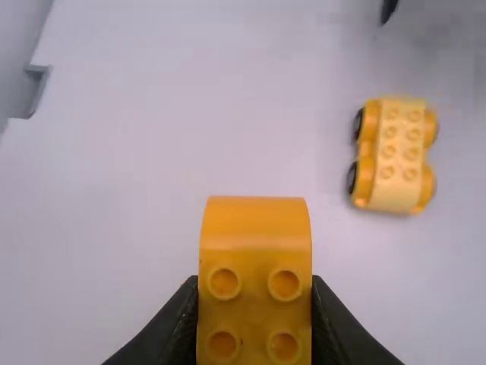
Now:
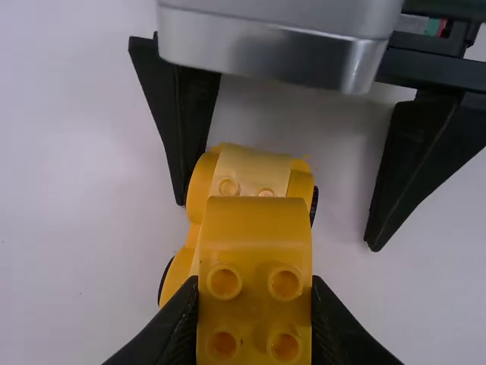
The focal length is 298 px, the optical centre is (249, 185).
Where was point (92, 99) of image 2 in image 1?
[267, 81]
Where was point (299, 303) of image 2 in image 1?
moved
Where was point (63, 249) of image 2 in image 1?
[252, 167]
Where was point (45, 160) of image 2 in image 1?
[239, 116]
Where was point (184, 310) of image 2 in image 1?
on the gripper
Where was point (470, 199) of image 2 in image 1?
out of view
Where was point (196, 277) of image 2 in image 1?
on the gripper
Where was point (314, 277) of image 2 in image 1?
on the gripper
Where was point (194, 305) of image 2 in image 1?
on the gripper
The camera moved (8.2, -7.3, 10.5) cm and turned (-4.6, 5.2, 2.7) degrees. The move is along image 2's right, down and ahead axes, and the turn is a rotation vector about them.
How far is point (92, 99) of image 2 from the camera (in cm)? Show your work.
Same point in image 1: (267, 81)
Lens distortion: small
Corrected for the turn = (267, 81) rotated by (4.6, -5.2, -2.7) degrees = (234, 53)
Shift in x = 234 - 92 = 142 px
Pixels from centre = 234 - 249 = -15 px
Depth = (focal length · move right - pixels from centre · move ahead) / shift = (298 · 8.2 - (-15) · 10.5) / 142 = (2443.6 - (-157.5)) / 142 = 2601.1 / 142 = 18.3 cm
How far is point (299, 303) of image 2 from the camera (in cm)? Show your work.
Same point in image 1: it moved, so can't triangulate
Estimated depth ≈ 8.2 cm
